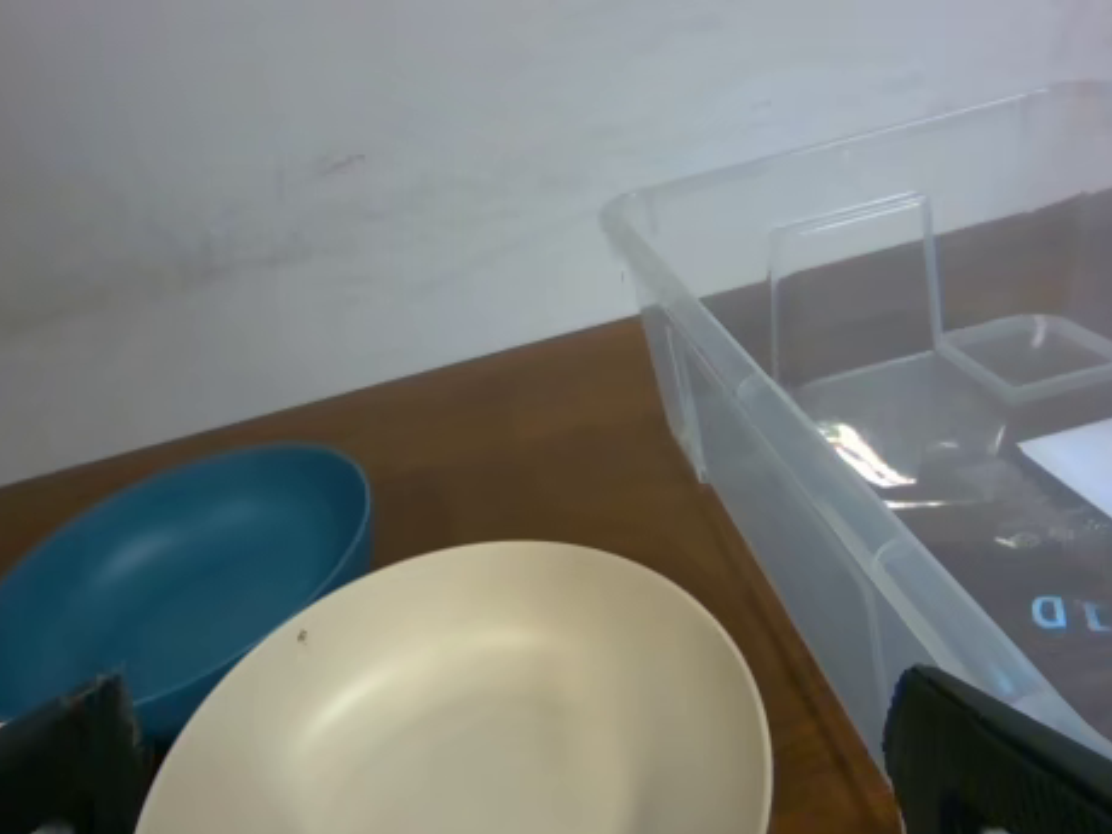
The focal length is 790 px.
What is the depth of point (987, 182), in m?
0.435
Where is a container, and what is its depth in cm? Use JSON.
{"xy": [968, 293], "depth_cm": 46.5}
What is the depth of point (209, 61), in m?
0.500
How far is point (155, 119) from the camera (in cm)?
51.1
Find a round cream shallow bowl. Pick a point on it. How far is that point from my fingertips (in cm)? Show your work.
Where the fingertips would meet: pixel (515, 714), depth ≈ 9.5 cm
Round cream shallow bowl: pixel (496, 716), depth ≈ 31.3 cm
Ahead = object depth - fingertip depth = 31.3 - 9.5 = 21.8 cm
Right of the fingertips ≈ -1.0 cm
Down from the fingertips ≈ 7.8 cm
Straight-line distance = sqrt(ahead^2 + right^2 + down^2) = sqrt(21.8^2 + (-1.0)^2 + 7.8^2) = 23.2 cm
